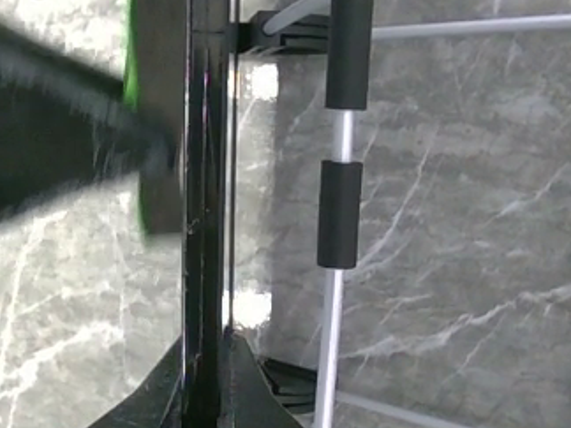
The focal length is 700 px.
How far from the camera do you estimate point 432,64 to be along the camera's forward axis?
271 mm

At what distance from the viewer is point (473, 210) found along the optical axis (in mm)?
267

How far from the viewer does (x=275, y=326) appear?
319 mm

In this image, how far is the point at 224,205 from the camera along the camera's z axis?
10.1cm

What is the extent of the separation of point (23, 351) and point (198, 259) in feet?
1.204

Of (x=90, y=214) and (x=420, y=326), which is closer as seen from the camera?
(x=420, y=326)

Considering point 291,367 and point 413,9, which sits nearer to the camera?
point 413,9

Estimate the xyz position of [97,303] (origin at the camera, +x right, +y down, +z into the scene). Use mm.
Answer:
(-106, 51, 381)

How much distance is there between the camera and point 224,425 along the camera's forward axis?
9.3cm

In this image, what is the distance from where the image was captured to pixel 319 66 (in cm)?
29.6

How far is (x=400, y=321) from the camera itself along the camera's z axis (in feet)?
0.938

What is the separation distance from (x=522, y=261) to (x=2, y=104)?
188 mm

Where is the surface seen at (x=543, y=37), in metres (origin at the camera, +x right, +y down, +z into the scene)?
(0.089, -0.060, 0.250)

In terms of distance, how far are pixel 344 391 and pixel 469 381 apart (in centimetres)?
5.6

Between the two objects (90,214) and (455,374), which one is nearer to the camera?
(455,374)

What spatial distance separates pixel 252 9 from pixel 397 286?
0.136 meters

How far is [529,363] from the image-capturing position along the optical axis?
0.260m

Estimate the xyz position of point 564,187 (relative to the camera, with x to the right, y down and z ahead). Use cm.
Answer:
(9.7, -0.9, 24.9)

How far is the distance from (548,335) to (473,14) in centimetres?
12.0

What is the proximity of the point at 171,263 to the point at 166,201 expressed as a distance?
0.584ft

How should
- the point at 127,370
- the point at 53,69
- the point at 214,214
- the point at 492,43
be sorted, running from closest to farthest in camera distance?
1. the point at 214,214
2. the point at 53,69
3. the point at 492,43
4. the point at 127,370

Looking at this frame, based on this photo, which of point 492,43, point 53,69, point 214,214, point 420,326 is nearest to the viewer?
point 214,214

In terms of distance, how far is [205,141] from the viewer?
97 mm
